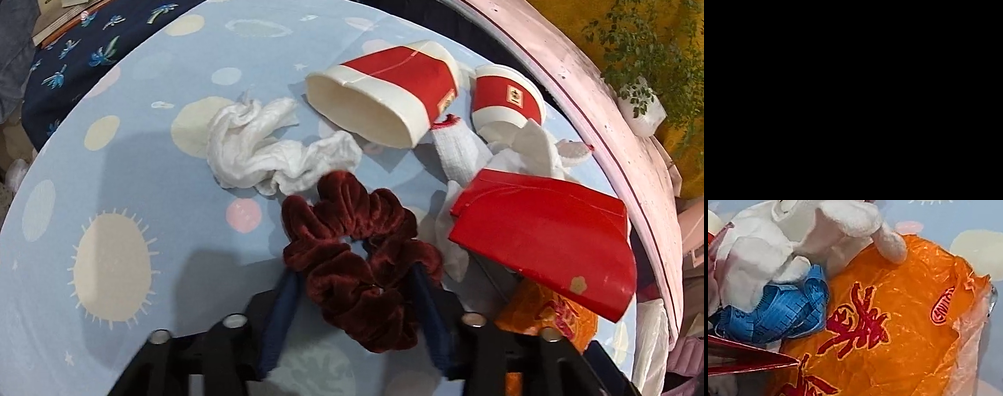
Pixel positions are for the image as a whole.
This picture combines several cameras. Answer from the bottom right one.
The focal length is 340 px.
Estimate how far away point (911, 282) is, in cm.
13.6
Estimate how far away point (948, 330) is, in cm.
12.7
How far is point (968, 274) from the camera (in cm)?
14.0
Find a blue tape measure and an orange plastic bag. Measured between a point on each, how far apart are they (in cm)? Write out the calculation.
Blue tape measure: at (779, 311), depth ≈ 13.3 cm
Orange plastic bag: at (877, 392), depth ≈ 11.6 cm
Offset in the image plane ≈ 5.0 cm
Depth offset = 13.3 − 11.6 = 1.7 cm
Total distance = √(offset in the image plane² + depth offset²) = √(5.0² + 1.7²) = 5.3 cm
